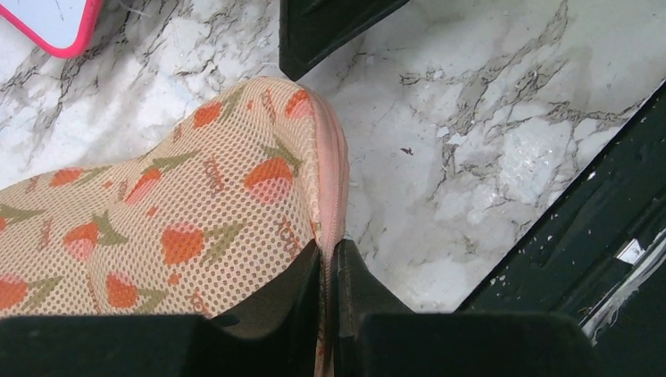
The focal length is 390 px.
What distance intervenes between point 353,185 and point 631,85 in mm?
189

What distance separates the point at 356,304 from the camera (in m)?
0.082

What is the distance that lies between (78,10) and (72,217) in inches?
4.82

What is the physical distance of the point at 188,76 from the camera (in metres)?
0.270

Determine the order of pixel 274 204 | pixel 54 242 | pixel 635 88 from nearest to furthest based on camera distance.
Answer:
pixel 274 204 → pixel 54 242 → pixel 635 88

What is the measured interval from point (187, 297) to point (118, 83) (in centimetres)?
18.2

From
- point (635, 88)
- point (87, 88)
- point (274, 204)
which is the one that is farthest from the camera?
point (87, 88)

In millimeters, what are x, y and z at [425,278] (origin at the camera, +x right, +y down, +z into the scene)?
(61, 59, 249)

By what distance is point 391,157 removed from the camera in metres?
0.254

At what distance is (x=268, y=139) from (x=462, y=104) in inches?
5.36

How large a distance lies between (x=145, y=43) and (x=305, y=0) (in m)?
0.148

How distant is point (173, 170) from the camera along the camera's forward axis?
0.661 ft

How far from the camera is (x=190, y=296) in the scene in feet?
0.554

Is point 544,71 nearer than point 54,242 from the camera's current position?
No

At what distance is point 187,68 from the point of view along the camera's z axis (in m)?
0.270

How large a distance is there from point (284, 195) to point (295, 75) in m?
0.077

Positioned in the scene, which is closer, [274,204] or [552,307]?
[274,204]

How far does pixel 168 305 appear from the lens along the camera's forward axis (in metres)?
0.174

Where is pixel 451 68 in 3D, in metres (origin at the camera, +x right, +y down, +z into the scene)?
(0.078, -0.078, 0.251)

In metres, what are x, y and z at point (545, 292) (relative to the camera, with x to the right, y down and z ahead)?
(0.137, 0.067, 0.241)

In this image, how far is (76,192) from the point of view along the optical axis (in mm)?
242

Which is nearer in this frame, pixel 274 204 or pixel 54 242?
pixel 274 204

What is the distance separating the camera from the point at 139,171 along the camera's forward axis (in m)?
0.225
